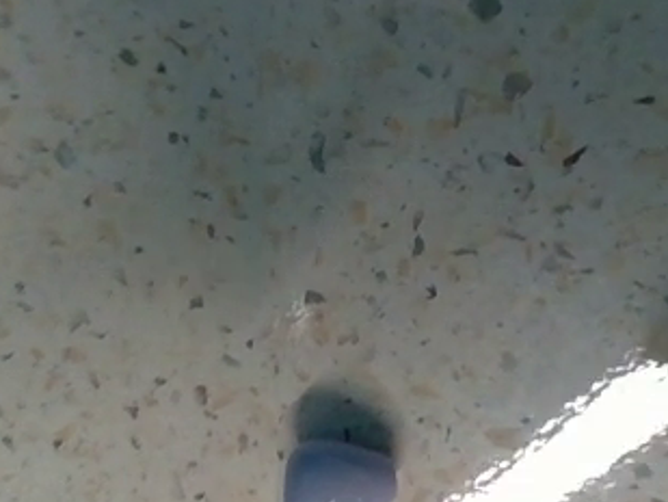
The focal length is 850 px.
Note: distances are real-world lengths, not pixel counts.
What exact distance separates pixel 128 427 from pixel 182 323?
23 millimetres

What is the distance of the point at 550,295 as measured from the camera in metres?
0.111

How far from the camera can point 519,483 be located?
12.3cm

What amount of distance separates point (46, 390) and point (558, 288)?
8.3 centimetres

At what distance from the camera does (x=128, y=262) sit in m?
0.128

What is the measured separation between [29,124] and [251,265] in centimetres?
3.6

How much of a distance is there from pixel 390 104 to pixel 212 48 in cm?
2.4

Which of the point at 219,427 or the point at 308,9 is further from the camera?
the point at 219,427

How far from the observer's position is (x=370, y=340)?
0.398 feet

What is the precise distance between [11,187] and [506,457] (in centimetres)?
8.2

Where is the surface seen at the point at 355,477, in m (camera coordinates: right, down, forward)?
(0.003, 0.032, 0.121)

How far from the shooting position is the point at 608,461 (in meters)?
0.118

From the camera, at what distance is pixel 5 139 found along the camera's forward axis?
0.412ft

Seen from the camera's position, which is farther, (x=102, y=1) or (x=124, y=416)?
(x=124, y=416)

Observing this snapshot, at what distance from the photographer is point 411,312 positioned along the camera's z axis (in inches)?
4.63

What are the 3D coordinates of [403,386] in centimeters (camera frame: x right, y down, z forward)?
(1.0, 2.0, 12.3)

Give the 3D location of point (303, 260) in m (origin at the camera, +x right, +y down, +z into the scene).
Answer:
(-0.004, 0.001, 0.119)

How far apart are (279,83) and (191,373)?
0.048 meters

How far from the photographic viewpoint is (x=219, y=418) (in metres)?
0.134

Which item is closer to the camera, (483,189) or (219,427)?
(483,189)

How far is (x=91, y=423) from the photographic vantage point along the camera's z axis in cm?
14.1
